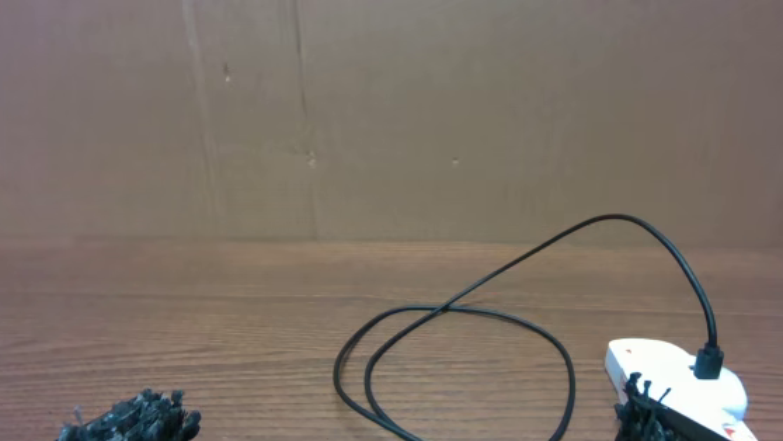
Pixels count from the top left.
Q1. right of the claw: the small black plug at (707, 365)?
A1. Yep

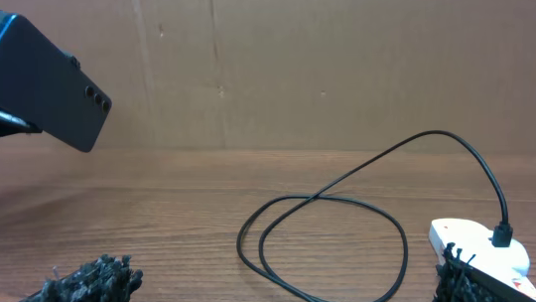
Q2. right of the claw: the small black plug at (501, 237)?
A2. Yep

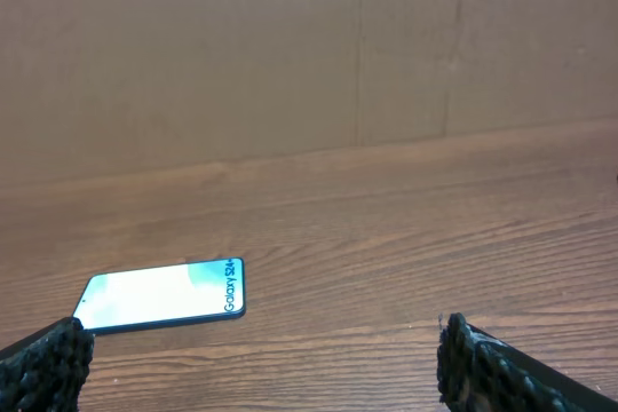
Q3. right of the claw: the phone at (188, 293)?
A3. Nope

